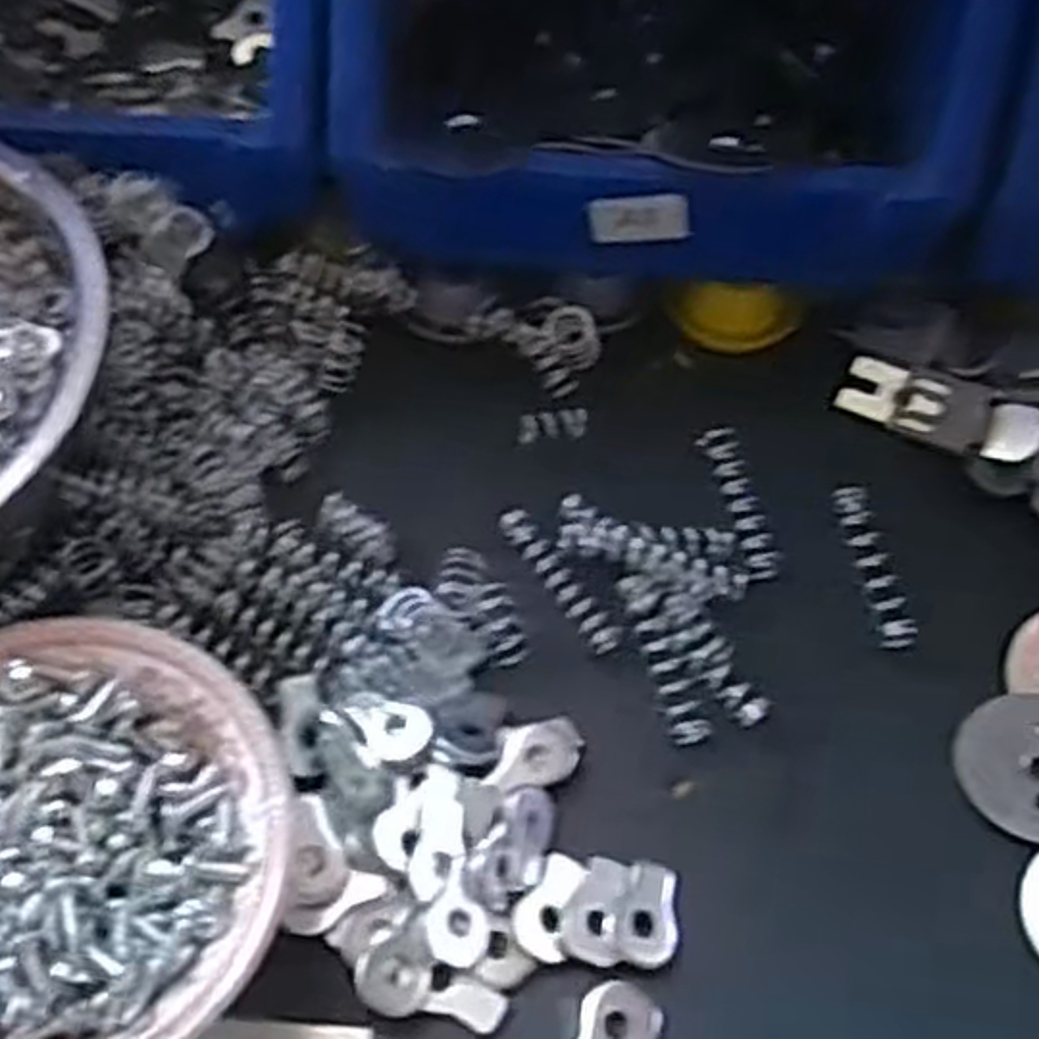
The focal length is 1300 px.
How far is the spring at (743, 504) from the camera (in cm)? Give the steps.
Endpoints: (712, 427), (768, 580)
Actual size ≈ 5.2 cm
Size in pixels = √((768 - 712)² + (580 - 427)²) = 163 px
Depth = focal length × actual size / size in pixels = 1300 × 5.2 / 163 = 41.5 cm
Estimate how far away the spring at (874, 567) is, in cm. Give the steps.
Endpoints: (845, 485), (903, 649)
Actual size ≈ 5.4 cm
Size in pixels = √((903 - 845)² + (649 - 485)²) = 174 px
Depth = focal length × actual size / size in pixels = 1300 × 5.4 / 174 = 40.3 cm
